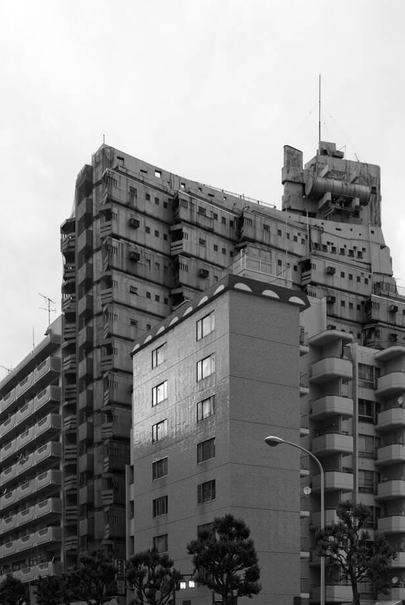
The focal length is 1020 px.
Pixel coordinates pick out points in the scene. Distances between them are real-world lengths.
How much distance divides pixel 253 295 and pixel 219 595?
22.4 metres

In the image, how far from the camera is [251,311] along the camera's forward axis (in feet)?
256

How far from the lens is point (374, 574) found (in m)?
57.7

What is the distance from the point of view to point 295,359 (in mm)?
79319

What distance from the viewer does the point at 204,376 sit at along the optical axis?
79.8 meters

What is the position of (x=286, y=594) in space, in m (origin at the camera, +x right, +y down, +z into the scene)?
(6.09, 21.20, 73.39)

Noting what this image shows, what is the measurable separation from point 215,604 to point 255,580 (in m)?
13.4

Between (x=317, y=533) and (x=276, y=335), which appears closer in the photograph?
(x=317, y=533)

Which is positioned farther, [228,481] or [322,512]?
[228,481]

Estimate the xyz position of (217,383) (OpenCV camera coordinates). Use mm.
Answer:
(1140, 6147, 77281)

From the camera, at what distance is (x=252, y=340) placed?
77.2m

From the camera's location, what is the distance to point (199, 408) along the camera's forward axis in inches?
3141

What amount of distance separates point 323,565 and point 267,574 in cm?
1275

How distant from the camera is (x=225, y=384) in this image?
7596 centimetres

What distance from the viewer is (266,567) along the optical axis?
7283 centimetres

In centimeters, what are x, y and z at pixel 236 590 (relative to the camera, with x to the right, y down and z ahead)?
(224, 1913, 6718)

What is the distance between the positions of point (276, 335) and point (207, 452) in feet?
34.2

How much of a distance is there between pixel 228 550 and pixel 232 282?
24.1 metres

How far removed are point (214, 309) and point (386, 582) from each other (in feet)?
86.6

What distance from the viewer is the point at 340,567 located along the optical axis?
237 feet

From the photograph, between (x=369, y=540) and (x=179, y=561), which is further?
(x=179, y=561)
